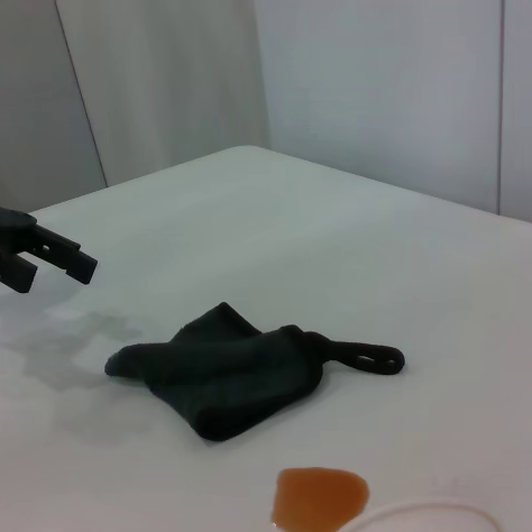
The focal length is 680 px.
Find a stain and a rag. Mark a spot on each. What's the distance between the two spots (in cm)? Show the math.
Stain: pixel (320, 496), depth ≈ 33.3 cm
Rag: pixel (230, 372), depth ≈ 41.8 cm
Offset in the image plane ≈ 6.4 cm
Depth offset = 41.8 - 33.3 = 8.5 cm
Straight-line distance = sqrt(offset in the image plane^2 + depth offset^2) = sqrt(6.4^2 + 8.5^2) = 10.6 cm
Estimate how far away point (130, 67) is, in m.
1.458
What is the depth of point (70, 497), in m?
0.360
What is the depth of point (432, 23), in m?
0.613
